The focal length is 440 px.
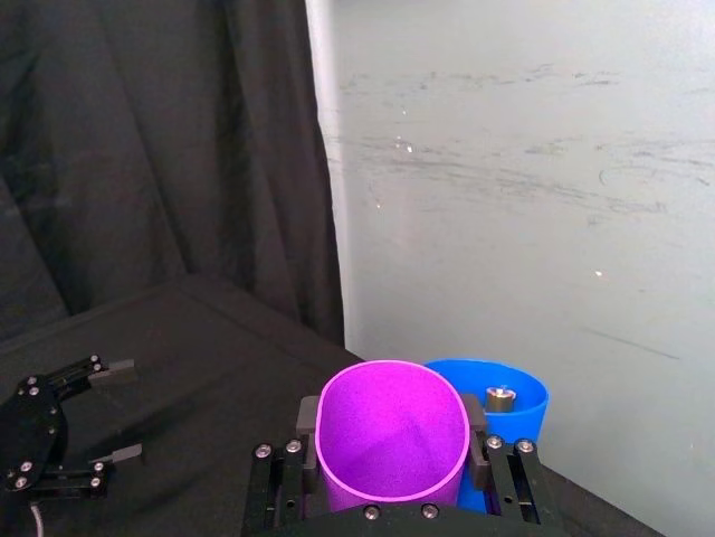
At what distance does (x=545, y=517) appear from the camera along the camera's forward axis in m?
0.115

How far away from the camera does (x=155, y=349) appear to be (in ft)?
1.938

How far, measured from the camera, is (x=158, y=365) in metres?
0.558

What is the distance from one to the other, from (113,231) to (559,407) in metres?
0.776

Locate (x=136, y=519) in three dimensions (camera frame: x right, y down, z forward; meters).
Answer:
(-0.182, 0.207, 0.361)

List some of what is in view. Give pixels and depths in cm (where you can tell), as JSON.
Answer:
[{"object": "purple cup", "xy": [391, 430], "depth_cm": 17.0}, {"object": "blue cup", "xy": [517, 410]}]

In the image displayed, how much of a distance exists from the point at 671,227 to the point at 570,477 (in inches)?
18.30

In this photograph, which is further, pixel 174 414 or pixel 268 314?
pixel 268 314

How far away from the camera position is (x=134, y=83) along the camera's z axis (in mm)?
657

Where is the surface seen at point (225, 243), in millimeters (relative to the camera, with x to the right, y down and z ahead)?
(-249, -49, 833)

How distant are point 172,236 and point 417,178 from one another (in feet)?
1.436

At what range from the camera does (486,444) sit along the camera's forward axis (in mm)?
141

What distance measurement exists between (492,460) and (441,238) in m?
0.641

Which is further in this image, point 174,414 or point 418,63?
point 418,63

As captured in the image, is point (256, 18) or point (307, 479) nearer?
point (307, 479)

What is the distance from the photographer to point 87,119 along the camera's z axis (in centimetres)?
63.9

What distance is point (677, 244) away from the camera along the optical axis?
19.62 inches

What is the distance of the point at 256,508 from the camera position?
0.121 m
